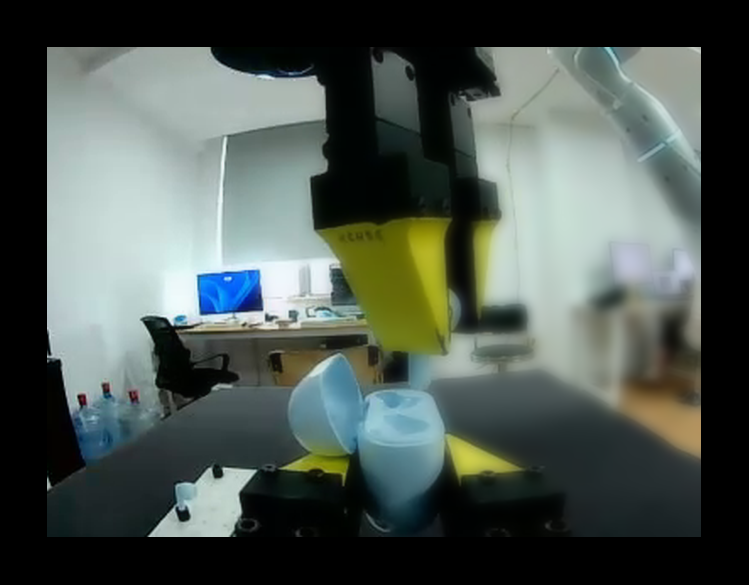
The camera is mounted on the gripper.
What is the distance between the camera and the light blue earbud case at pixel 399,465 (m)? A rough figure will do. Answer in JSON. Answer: {"estimate_m": 0.1}
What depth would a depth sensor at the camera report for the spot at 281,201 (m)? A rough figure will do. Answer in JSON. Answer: {"estimate_m": 3.0}
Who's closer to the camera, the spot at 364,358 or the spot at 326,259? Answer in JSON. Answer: {"estimate": "spot at 364,358"}
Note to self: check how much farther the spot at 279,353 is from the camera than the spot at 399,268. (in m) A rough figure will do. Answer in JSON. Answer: {"estimate_m": 1.4}
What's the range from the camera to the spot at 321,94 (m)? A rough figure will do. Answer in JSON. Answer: {"estimate_m": 2.5}
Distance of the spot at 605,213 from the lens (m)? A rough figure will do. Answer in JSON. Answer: {"estimate_m": 2.4}
